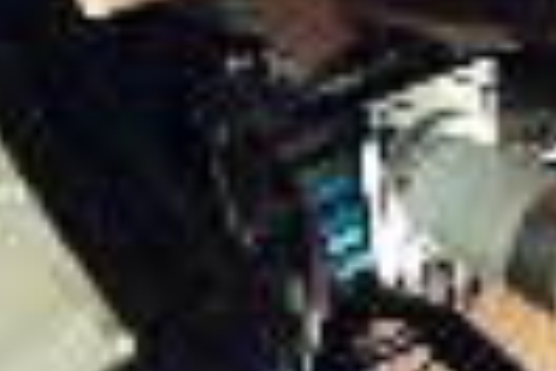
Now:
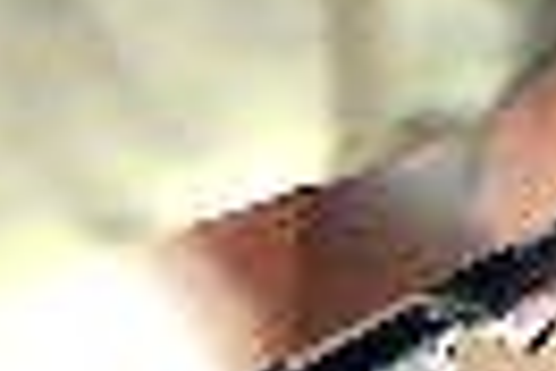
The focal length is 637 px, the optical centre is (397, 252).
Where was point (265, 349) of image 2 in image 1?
out of view
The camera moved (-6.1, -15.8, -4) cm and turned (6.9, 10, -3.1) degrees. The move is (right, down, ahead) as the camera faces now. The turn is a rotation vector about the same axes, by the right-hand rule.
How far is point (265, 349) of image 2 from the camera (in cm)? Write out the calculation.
Same point in image 1: out of view, so can't triangulate
Depth ~ 31.2 cm
